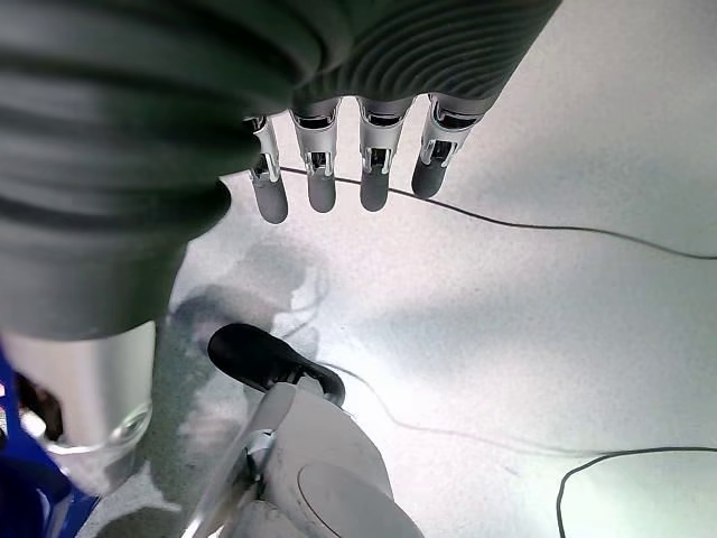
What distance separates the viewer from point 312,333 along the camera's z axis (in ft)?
1.68

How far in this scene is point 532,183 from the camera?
58.5 centimetres

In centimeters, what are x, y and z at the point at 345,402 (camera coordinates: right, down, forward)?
(0.5, 17.1, 51.6)

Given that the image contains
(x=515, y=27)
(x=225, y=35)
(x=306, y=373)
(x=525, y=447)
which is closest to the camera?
(x=225, y=35)

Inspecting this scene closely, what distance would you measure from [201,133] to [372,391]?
511 mm

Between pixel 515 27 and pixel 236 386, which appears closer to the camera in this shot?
pixel 515 27

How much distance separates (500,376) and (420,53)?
56.0 centimetres

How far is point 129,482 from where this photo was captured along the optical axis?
470mm

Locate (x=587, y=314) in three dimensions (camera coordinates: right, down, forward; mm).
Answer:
(398, 47, 579)

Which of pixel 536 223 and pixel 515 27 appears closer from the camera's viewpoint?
pixel 515 27

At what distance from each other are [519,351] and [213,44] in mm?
605

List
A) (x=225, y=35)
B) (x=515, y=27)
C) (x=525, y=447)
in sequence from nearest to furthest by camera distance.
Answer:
(x=225, y=35), (x=515, y=27), (x=525, y=447)

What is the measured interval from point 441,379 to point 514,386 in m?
0.12

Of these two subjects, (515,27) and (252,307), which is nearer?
(515,27)

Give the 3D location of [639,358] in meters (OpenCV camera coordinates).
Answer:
(0.481, 0.118, 0.576)

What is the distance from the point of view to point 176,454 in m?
0.48

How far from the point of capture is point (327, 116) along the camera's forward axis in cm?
12.0

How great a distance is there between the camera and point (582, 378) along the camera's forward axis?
0.56m

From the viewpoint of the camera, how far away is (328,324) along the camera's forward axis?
51.7cm

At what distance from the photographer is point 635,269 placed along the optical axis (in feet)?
1.96

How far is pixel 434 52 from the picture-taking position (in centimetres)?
6.5

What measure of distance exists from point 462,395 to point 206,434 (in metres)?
0.37

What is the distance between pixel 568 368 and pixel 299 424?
506 mm
